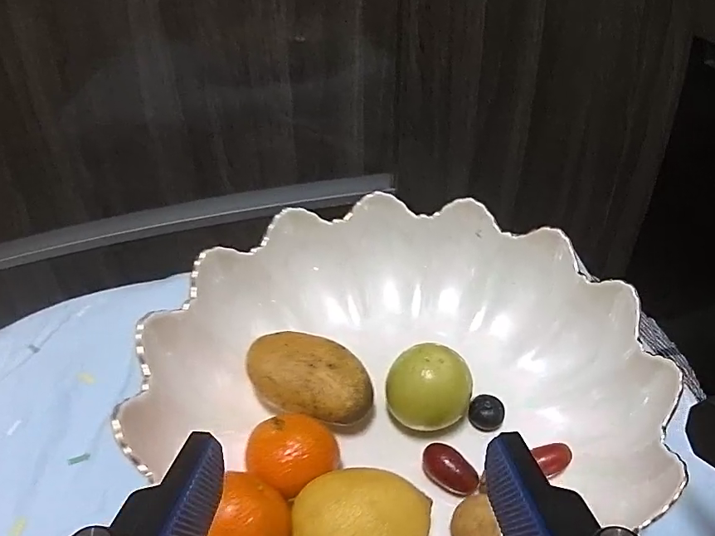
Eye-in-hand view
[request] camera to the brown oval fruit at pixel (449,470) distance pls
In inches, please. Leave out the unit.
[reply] 9.6
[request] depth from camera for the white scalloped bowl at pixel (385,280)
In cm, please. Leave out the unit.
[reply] 34.1
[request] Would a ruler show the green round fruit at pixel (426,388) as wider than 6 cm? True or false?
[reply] False
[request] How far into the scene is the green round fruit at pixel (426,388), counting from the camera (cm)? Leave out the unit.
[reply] 25.8
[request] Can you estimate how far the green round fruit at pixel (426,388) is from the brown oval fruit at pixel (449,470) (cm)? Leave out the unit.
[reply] 4.4
